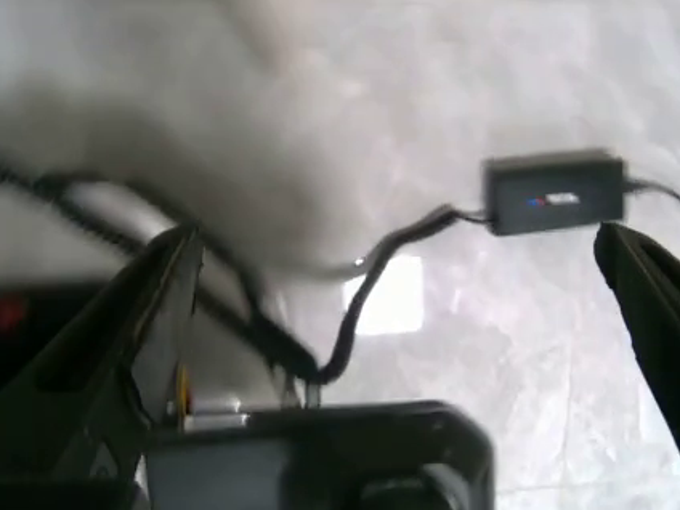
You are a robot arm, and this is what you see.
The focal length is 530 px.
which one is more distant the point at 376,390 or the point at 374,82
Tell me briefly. The point at 376,390 is further away.
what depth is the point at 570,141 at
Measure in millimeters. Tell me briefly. The point at 570,141 sits about 815 millimeters away.
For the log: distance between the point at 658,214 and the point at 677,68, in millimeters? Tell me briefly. They're about 239 millimeters apart.
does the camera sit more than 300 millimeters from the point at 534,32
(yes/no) Yes
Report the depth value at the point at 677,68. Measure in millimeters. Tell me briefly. It's about 812 millimeters away.
